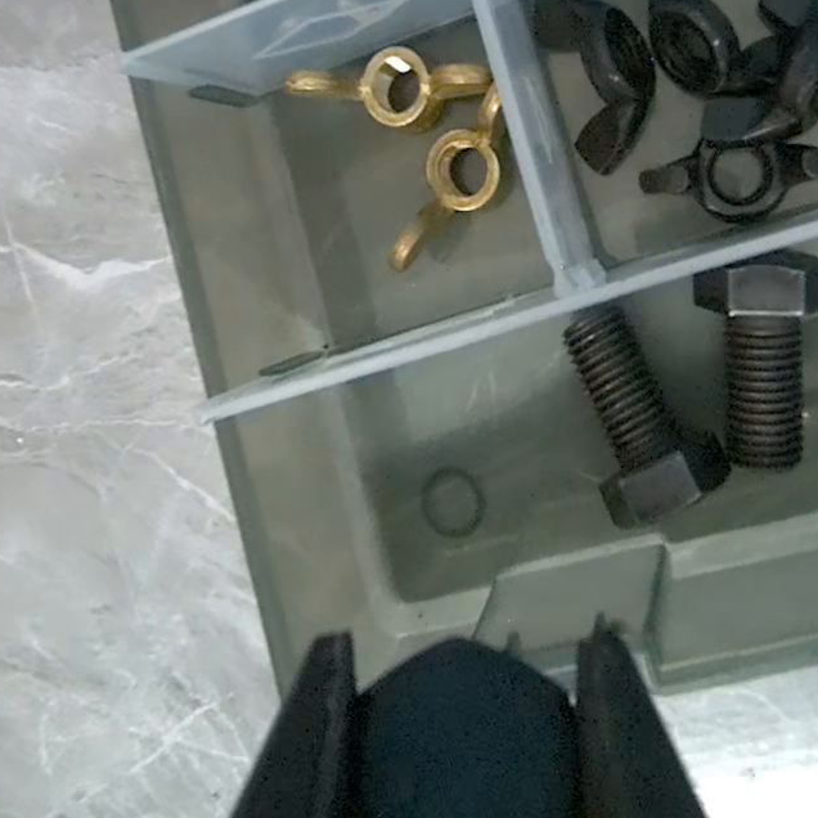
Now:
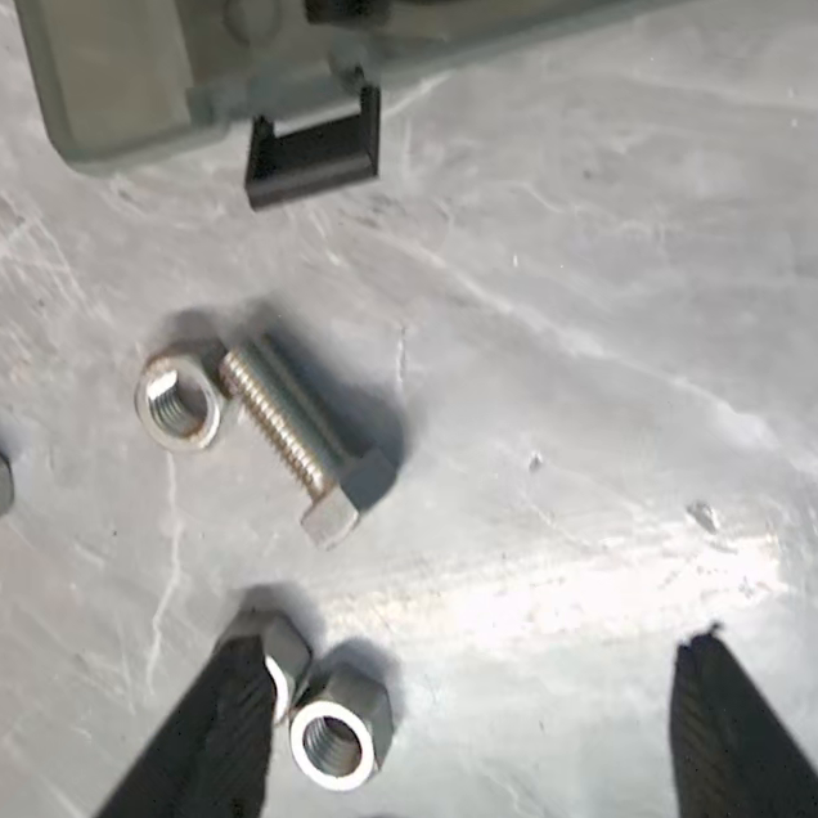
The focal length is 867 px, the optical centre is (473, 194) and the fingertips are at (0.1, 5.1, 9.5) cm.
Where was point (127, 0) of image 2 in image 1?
[320, 483]
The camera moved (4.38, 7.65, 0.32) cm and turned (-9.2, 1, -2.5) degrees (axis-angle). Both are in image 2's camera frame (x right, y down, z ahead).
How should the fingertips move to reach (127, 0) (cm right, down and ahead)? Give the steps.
In image 1: (320, 483)
Lens distortion: small, but non-square pixels can throw off triangulation
Depth by eye ≈ 20.7 cm
Right of the camera ≈ -8.3 cm
Down from the camera ≈ -4.3 cm
Offset = (right, down, depth) - fingertips = (-8.3, -4.3, 20.7) - (0.1, 5.1, 9.5) = (-8.4, -9.4, 11.2) cm
Is that point where the fingertips would close? no
